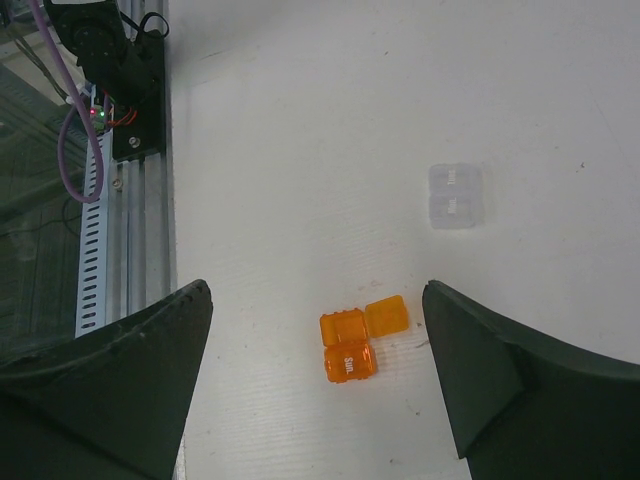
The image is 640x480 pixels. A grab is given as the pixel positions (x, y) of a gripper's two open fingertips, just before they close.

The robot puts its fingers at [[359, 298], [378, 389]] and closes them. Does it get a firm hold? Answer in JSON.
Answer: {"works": true}

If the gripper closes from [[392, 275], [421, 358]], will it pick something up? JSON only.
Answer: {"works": true}

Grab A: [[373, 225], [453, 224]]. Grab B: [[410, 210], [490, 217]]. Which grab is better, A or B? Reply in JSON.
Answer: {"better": "B", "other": "finger_hits_object"}

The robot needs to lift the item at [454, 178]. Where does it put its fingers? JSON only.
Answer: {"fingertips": [[417, 199], [484, 199]]}

